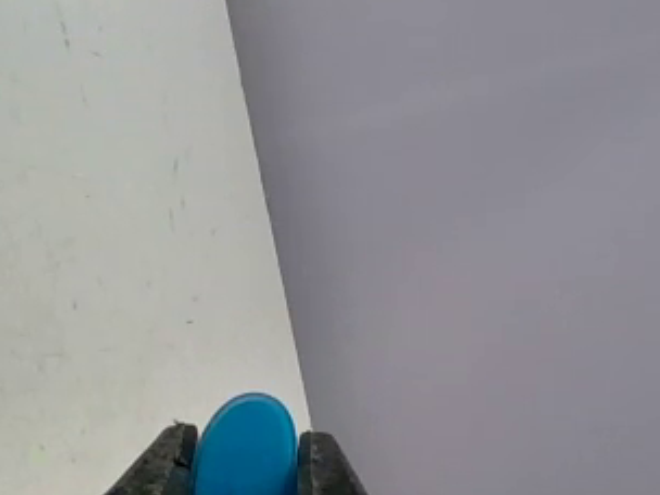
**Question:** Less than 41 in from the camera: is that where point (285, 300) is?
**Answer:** Yes

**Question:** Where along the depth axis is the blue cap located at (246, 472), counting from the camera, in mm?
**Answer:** Depth: 123 mm.

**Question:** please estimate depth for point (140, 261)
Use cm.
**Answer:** Depth: 51.0 cm.

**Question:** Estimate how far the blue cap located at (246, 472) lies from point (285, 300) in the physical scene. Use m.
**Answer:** It comes to 0.614 m.

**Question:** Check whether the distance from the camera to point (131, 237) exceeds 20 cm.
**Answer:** Yes

